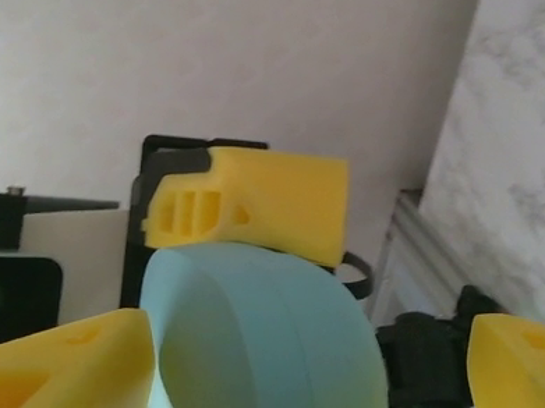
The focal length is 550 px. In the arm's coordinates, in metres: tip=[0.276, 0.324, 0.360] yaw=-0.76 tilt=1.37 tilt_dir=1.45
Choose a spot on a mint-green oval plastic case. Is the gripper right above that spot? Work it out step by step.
Mint-green oval plastic case: pixel (269, 361)
Spot straight below the gripper: (310, 334)
Error right in the picture ≈ 0.015 m (as if seen from straight overhead; perspective puts the point's pixel left of the landing spot)
Error up in the picture ≈ -0.005 m
Picture right, in the arm's axes = (cos(yaw), sin(yaw)) = (cos(-0.76), sin(-0.76)) = (0.725, -0.689)
Picture up, in the arm's axes = (-sin(yaw), cos(yaw)) = (0.689, 0.725)
Move = error right * picture right + error up * picture up = 0.015 * (0.725, -0.689) + (-0.005) * (0.689, 0.725) = (0.007, -0.014) m
Target = tip + move = (0.276, 0.324) + (0.007, -0.014) = (0.283, 0.310) m
Distance to move = sqrt(0.007^2 + (-0.014)^2) = 0.016 m
Lined up (within 0.02 m)? 0.016 < 0.02, so yes
